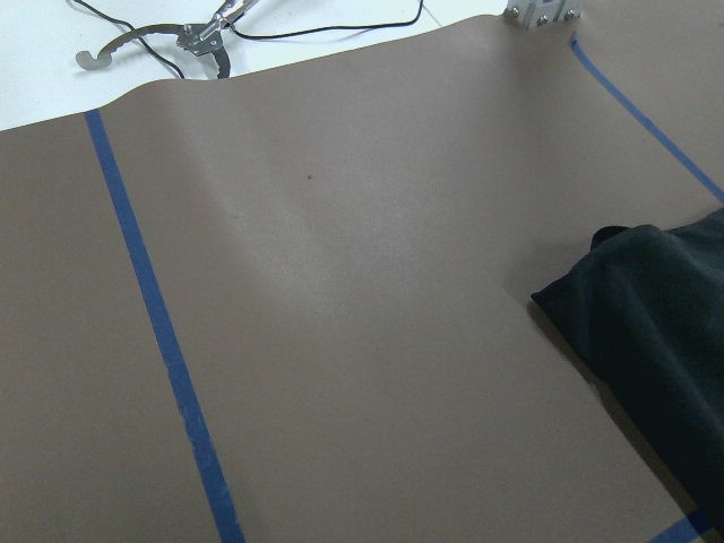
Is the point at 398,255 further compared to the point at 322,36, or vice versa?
the point at 322,36

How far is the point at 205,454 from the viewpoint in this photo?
262 millimetres

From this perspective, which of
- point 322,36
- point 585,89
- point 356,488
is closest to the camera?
point 356,488

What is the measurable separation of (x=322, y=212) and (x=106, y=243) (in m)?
0.134

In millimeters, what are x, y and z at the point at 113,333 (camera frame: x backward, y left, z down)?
(-291, 137, 32)

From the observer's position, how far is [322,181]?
1.188 feet

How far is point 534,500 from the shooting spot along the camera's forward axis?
26.6 cm

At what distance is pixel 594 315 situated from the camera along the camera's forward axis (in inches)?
12.49

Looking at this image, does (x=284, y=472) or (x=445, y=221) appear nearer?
(x=284, y=472)

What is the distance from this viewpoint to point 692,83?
0.462 m

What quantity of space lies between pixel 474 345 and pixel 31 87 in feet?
1.678

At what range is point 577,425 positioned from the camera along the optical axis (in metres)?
0.289

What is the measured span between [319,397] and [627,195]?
26.9 cm

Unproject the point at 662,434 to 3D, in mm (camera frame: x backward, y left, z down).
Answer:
(-285, -163, 87)

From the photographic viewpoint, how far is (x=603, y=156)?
401 millimetres

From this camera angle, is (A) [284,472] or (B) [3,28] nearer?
(A) [284,472]

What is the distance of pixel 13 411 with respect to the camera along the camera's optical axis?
264 millimetres

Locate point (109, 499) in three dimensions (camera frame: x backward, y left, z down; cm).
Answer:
(-24.8, 12.0, 10.6)

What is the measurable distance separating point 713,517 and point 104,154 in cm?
41.9

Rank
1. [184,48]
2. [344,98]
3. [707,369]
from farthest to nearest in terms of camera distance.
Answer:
[184,48] > [344,98] > [707,369]

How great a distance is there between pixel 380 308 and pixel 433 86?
8.25 inches

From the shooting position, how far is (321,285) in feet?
1.047

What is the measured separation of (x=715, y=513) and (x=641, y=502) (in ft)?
0.118
